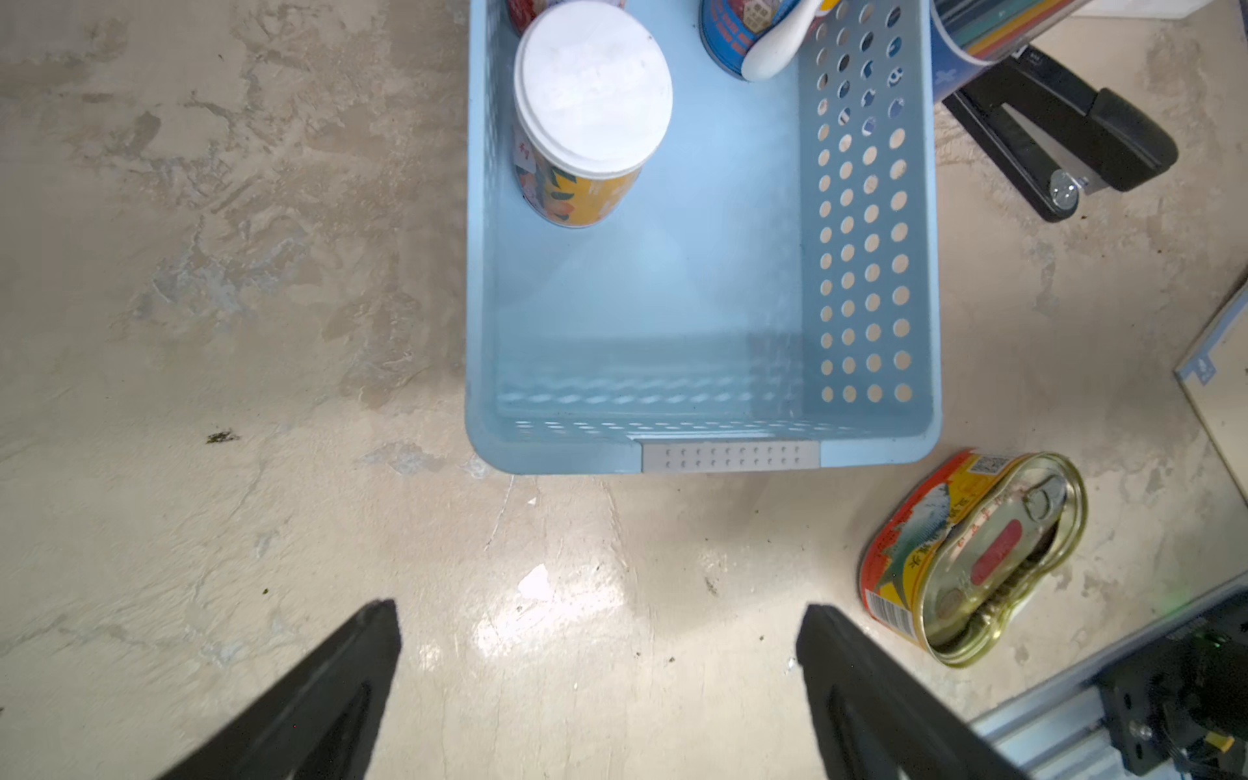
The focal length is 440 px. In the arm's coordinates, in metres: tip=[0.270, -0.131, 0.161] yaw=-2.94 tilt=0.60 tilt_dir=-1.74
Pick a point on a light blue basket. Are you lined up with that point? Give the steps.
Light blue basket: at (869, 271)
Where the gripper would land if lowered straight down: (543, 504)
Offset right in the image: about 0.171 m
Offset up in the image: about 0.119 m
Image right, in the arm's axes = (cos(yaw), sin(yaw)) = (cos(-2.94), sin(-2.94)) = (-0.980, -0.200)
Image up, in the arm's axes = (-sin(yaw), cos(yaw)) = (0.200, -0.980)
Move = offset right * image right + offset up * image up = 0.171 * (-0.980, -0.200) + 0.119 * (0.200, -0.980) = (-0.144, -0.151) m
Goal = tip + move = (0.270, -0.131) + (-0.144, -0.151) = (0.126, -0.282) m
Length of the move = sqrt((-0.144)^2 + (-0.151)^2) = 0.209 m
Lined up (within 0.02 m)? 0.209 >= 0.02, so no
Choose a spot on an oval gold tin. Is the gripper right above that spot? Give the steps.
Oval gold tin: at (973, 560)
Where the gripper would land if lowered straight down: (543, 504)
Offset right in the image: about 0.248 m
Offset up in the image: about -0.034 m
Image right, in the arm's axes = (cos(yaw), sin(yaw)) = (cos(-2.94), sin(-2.94)) = (-0.980, -0.200)
Image up, in the arm's axes = (-sin(yaw), cos(yaw)) = (0.200, -0.980)
Move = offset right * image right + offset up * image up = 0.248 * (-0.980, -0.200) + (-0.034) * (0.200, -0.980) = (-0.250, -0.016) m
Goal = tip + move = (0.270, -0.131) + (-0.250, -0.016) = (0.020, -0.147) m
Length of the move = sqrt((-0.250)^2 + (-0.016)^2) = 0.251 m
Lined up (within 0.02 m)? 0.251 >= 0.02, so no
